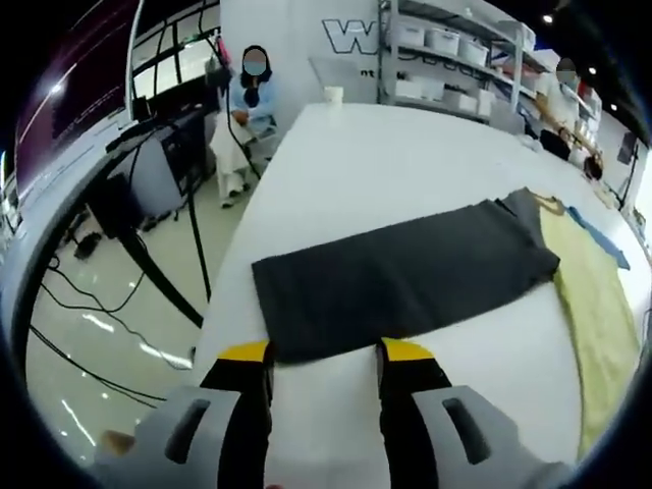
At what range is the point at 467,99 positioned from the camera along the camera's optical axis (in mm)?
1551

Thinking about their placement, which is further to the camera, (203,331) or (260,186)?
(260,186)

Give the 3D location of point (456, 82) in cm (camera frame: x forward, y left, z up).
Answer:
(176.6, -157.7, 201.1)

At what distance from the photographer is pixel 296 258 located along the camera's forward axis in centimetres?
17.8

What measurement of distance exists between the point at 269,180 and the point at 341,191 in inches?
4.02

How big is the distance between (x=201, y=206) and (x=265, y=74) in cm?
118.4

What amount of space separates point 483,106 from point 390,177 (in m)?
2.417

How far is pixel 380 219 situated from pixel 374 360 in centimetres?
13.6

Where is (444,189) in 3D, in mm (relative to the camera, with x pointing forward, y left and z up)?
(258, -155, 73)

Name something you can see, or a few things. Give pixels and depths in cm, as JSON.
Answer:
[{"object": "broad white desk", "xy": [397, 163], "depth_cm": 31.1}]

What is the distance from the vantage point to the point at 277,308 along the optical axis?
144 millimetres

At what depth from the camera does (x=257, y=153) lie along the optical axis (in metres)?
1.789

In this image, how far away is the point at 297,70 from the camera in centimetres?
177.2

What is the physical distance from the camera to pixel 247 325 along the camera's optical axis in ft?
0.445

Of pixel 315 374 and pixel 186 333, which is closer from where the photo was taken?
pixel 315 374

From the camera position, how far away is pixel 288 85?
1.873 meters

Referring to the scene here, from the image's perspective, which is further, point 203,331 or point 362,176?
point 362,176

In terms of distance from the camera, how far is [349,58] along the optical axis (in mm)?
1712
